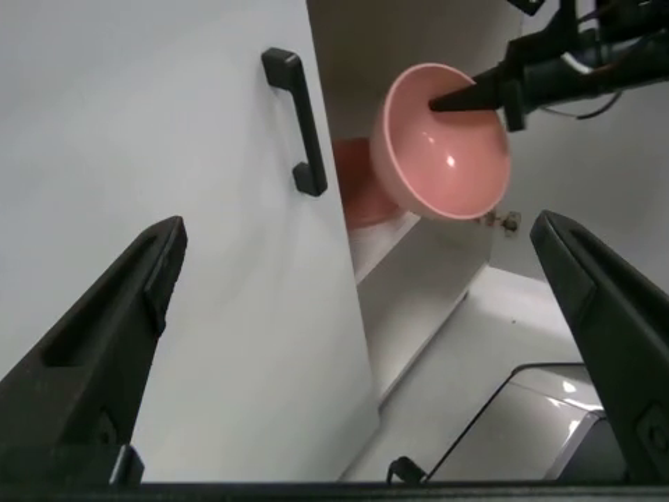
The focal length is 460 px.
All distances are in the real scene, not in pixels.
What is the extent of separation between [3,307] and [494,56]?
2.021ft

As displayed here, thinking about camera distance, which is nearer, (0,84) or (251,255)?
(0,84)

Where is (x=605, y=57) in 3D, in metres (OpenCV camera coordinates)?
(0.226, -0.161, 0.381)

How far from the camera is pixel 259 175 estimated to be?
0.976 ft

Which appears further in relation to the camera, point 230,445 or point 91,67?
point 230,445

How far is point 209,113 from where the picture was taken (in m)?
0.250

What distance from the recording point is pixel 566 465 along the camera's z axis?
0.503 metres

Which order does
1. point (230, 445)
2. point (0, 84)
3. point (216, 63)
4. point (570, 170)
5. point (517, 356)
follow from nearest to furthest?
point (0, 84) → point (216, 63) → point (230, 445) → point (570, 170) → point (517, 356)

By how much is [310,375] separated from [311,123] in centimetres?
24.8

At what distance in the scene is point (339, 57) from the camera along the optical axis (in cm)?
77.1

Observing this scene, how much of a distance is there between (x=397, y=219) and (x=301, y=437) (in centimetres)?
26.6

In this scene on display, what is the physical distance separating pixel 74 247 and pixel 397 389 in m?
0.688

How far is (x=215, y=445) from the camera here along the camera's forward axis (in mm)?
355

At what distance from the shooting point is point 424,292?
0.810 metres

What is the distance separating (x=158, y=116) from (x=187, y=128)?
19 mm

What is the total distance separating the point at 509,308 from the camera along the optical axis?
90.8cm

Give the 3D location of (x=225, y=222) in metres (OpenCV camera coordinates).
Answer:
(-0.068, -0.018, 0.286)

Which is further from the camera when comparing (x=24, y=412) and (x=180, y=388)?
(x=180, y=388)

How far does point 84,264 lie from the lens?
0.727ft

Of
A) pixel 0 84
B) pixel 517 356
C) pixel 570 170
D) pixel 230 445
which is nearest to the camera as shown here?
pixel 0 84

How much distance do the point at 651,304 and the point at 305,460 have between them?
0.462 m

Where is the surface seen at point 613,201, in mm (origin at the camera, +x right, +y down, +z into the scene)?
(405, -71, 659)

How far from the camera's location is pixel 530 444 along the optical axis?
527mm
